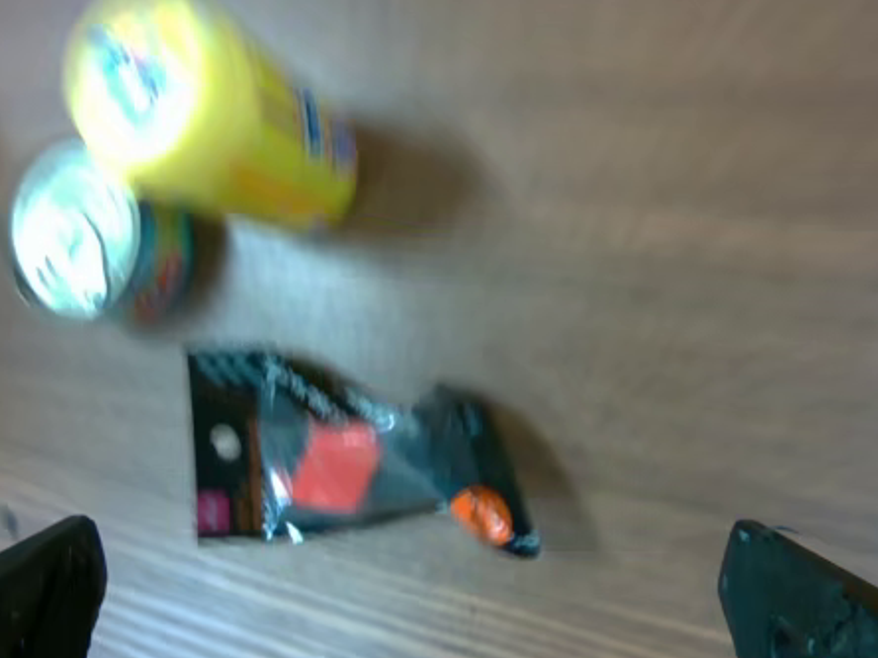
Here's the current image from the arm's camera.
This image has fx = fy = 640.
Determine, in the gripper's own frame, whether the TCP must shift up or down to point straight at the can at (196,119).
To aim directly at the can at (196,119), the end effector must shift, in its own frame, up.
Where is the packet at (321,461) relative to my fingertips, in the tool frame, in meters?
Go 0.032 meters to the left, 0.066 meters down and 0.108 meters forward.
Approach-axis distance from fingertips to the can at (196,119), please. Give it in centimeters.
Approximately 10.6 centimeters.
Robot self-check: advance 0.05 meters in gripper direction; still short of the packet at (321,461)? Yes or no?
Yes.
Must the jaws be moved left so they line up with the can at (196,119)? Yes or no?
Yes.
